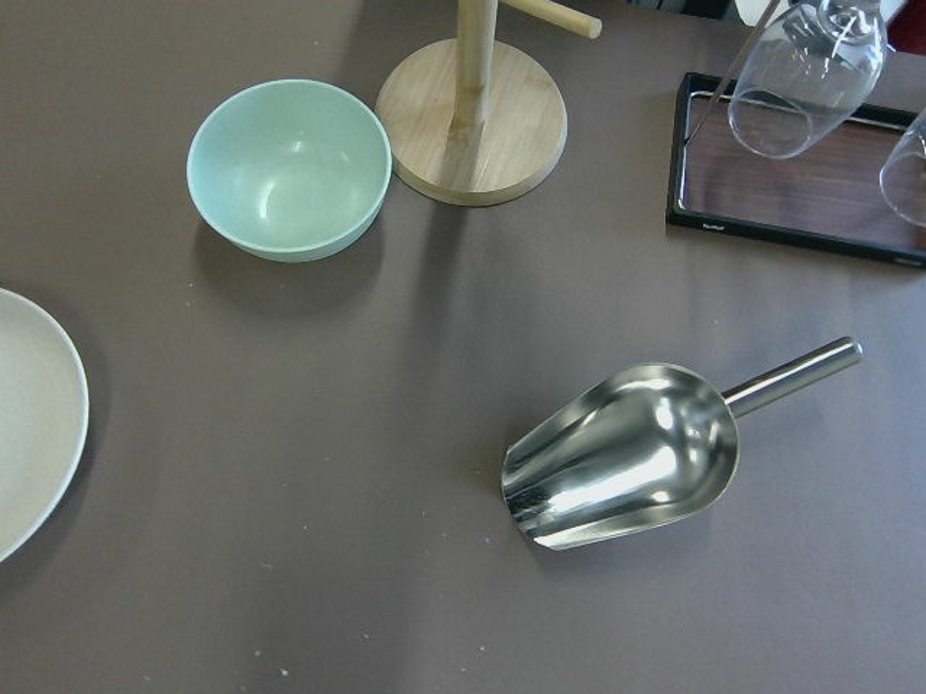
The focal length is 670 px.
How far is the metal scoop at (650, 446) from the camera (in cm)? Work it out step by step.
Real span ~ 23.9 cm
Endpoints: (512, 515), (857, 343)
Span in pixels = sqrt((857 - 512)**2 + (515 - 343)**2) = 385 px
Distance = focal length * real span / span in pixels = 670 * 23.9 / 385 = 41.6 cm
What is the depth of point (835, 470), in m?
0.449
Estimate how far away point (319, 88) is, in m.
0.469
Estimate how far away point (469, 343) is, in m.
0.468
